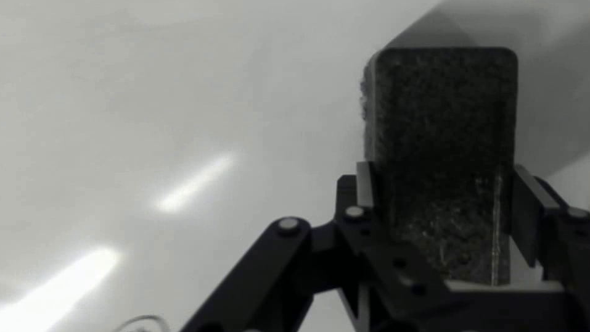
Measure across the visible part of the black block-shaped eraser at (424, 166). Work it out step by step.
Real size ~ 4.9 cm
Edges: (372, 166), (512, 166)
Size in the image = 512 - 372 = 140 px
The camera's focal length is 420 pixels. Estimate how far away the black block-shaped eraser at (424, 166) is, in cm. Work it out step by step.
Depth = focal length * real size / size in the image = 420 * 4.9 / 140 = 14.7 cm
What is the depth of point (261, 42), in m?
0.173
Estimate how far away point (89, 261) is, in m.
0.189
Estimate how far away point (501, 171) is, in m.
0.148
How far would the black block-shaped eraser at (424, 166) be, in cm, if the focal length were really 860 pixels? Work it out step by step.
Depth = focal length * real size / size in the image = 860 * 4.9 / 140 = 30.1 cm
